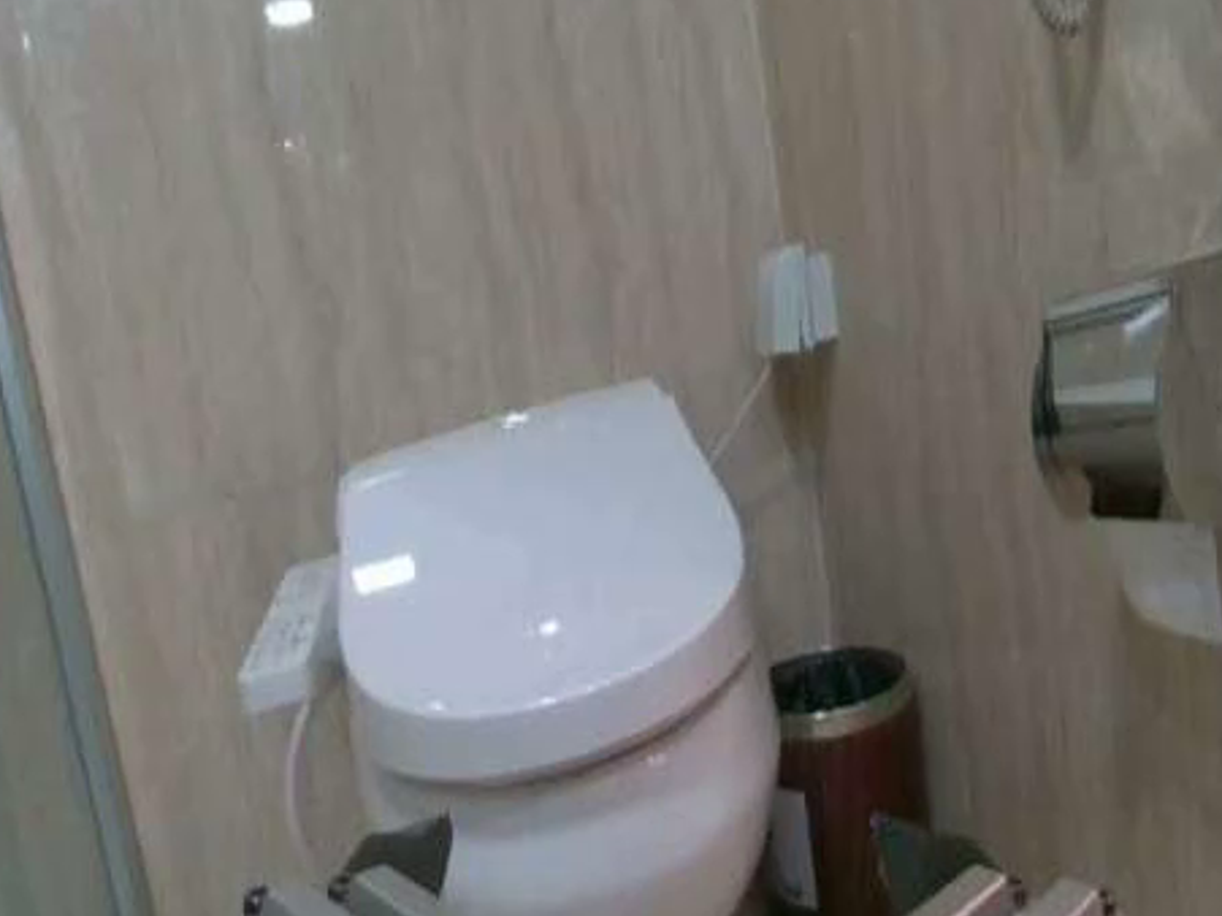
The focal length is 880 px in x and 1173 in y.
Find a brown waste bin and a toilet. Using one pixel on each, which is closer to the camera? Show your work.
Brown waste bin: pixel (816, 819), depth ≈ 107.6 cm
Toilet: pixel (559, 670), depth ≈ 61.0 cm
Compare the depths: 61.0 < 107.6
Answer: toilet
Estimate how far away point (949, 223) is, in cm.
90.5
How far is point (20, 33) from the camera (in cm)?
110.7
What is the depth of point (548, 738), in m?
0.582
